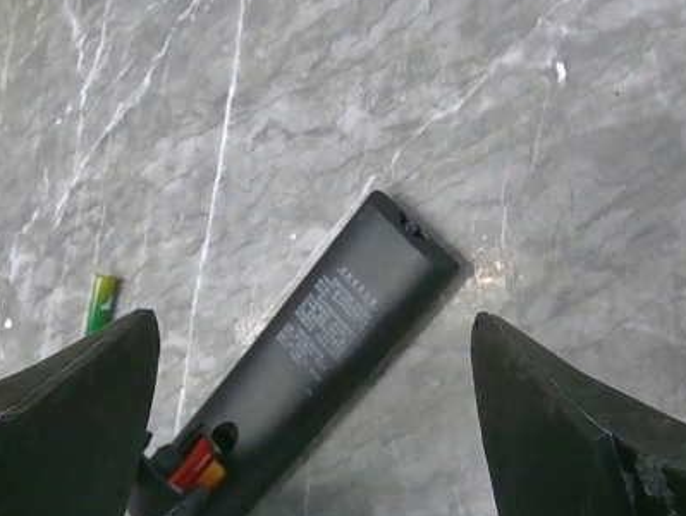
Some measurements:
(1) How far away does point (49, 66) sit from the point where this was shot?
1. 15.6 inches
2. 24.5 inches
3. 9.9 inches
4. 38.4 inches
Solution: 1. 15.6 inches
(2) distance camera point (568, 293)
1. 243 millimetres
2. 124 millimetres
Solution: 1. 243 millimetres
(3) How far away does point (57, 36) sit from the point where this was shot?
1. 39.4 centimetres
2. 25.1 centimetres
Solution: 1. 39.4 centimetres
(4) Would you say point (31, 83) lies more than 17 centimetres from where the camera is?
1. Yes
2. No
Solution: 1. Yes
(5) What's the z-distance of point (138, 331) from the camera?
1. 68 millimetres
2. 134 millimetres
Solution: 2. 134 millimetres
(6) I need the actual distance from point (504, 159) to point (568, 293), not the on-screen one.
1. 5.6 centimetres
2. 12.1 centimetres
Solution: 1. 5.6 centimetres
